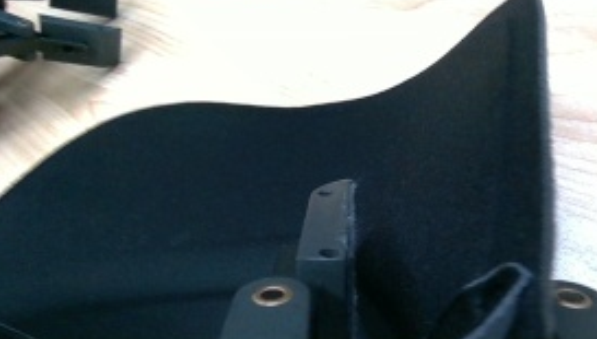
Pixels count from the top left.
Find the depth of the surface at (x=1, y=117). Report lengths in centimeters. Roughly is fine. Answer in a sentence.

The z-distance from the camera to the surface at (x=1, y=117) is 32 cm.

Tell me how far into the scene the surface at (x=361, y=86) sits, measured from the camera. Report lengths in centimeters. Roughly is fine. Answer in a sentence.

The image puts the surface at (x=361, y=86) at a depth of 20 cm.

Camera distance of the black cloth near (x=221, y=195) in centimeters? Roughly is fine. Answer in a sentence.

From the viewpoint of this photo, the black cloth near (x=221, y=195) is 19 cm away.

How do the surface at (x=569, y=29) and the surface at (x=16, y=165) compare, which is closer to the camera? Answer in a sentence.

Of the surface at (x=569, y=29) and the surface at (x=16, y=165), the one in front from the camera's view is the surface at (x=569, y=29).

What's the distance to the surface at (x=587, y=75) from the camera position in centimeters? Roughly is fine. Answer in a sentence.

The distance between the lens and the surface at (x=587, y=75) is 16 cm.

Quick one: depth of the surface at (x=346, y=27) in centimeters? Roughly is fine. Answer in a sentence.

Seen from the camera, the surface at (x=346, y=27) lies at a depth of 24 cm.

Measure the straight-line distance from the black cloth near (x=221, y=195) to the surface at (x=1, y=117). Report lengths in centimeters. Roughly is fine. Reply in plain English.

Straight-line distance, the black cloth near (x=221, y=195) to the surface at (x=1, y=117): 21 cm.

